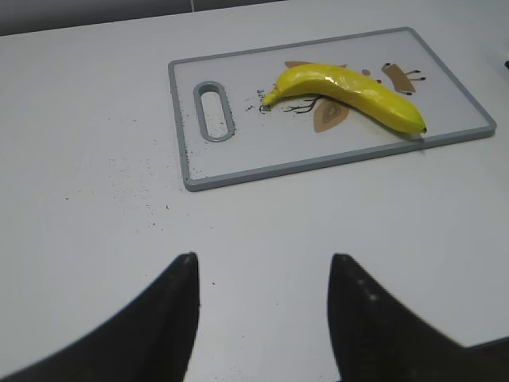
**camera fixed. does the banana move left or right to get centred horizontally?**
Left.

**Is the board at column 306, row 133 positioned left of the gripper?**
No.

